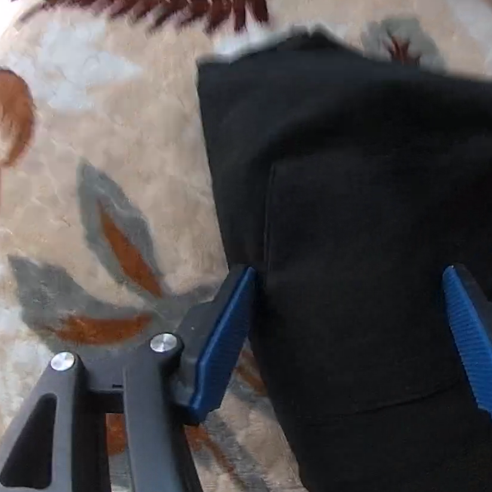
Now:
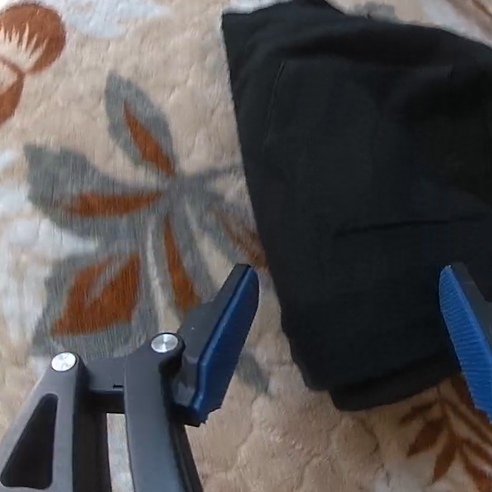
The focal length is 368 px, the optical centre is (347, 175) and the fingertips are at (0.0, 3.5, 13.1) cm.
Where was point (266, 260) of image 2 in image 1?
[270, 391]
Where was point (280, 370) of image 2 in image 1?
out of view
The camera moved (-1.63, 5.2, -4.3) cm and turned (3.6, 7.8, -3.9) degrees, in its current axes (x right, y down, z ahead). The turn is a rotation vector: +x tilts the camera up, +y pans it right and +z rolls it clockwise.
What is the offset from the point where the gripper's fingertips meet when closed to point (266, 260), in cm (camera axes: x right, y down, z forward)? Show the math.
Match in image 1: (270, 391)
Lens distortion: too large to triangulate
Estimated depth ≈ 14.3 cm
Right of the camera = (x - centre x) * depth / focal length = (266 - 347) * 14.3 / 368 = -3.1 cm
Down from the camera = (y - centre y) * depth / focal length = (260 - 175) * 14.3 / 368 = 3.3 cm
From the fingertips = (right, down, depth) - fingertips = (-3.1, 3.3, 14.3) - (0.0, 3.5, 13.1) = (-3.1, -0.2, 1.2) cm
Between the fingers? maybe
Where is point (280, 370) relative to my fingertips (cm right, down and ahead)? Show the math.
Match in image 1: out of view, so can't triangulate
Estimated depth ≈ 13.6 cm
Right of the camera ≈ -2.8 cm
Down from the camera ≈ 8.1 cm
From the fingertips = (right, down, depth) - fingertips = (-2.8, 8.1, 13.6) - (0.0, 3.5, 13.1) = (-2.8, 4.6, 0.5) cm
Between the fingers? no
